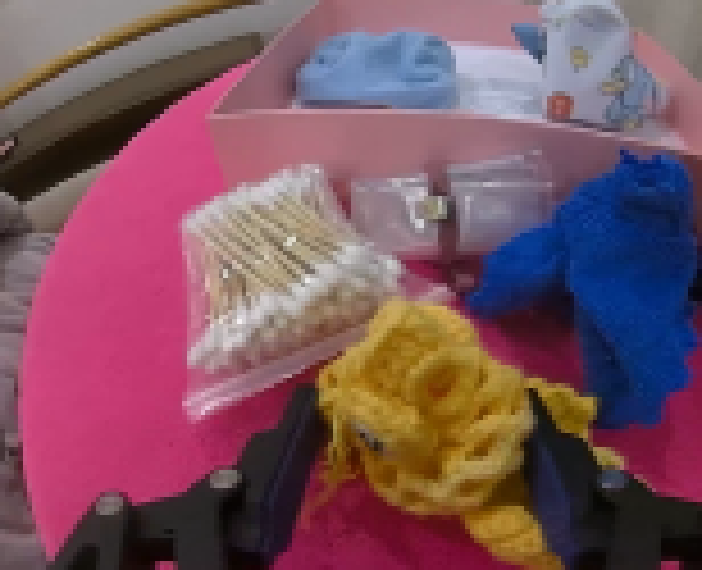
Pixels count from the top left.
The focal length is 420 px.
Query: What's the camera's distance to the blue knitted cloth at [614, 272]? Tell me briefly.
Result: The blue knitted cloth at [614, 272] sits about 0.123 m away.
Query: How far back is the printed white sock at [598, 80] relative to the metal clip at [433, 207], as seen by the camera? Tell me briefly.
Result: The printed white sock at [598, 80] is farther by 0.037 m.
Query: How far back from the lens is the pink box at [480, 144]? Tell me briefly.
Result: Its depth is about 0.182 m.
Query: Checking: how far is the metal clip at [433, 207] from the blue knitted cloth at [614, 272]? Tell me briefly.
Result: Approximately 0.084 m.
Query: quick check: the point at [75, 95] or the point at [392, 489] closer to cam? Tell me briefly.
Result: Closer: the point at [392, 489]
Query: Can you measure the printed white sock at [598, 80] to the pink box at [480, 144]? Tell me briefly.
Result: The distance is about 0.126 m.
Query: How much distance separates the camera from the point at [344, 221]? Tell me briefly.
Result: The camera is 0.181 m from the point at [344, 221].
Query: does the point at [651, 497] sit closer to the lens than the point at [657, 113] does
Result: Yep
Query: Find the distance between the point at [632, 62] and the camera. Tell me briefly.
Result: Estimated at 0.207 m.
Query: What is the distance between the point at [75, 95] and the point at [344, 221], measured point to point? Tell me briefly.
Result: roughly 1.625 m
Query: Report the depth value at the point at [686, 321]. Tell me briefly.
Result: The camera is 0.111 m from the point at [686, 321].
